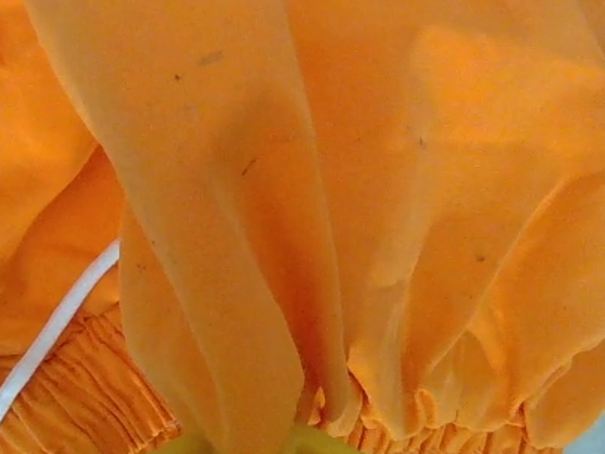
Operator: When you look at this photo, can you tell me which of the two, the surface at x=339, y=57 or the surface at x=540, y=408, is positioned farther away from the camera that took it? Answer in JSON.
Robot: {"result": "surface at x=540, y=408"}
Operator: Say the depth of the surface at x=556, y=88. In centimeters, please. Answer in JSON.
Robot: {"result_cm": 15.5}
Operator: How far does the camera sit from the surface at x=581, y=308, in centimeters? Answer in JSON.
Robot: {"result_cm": 16.0}
Operator: Distance from the surface at x=63, y=448 to the surface at x=39, y=368, in centimeters? Answer in JSON.
Robot: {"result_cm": 2.5}
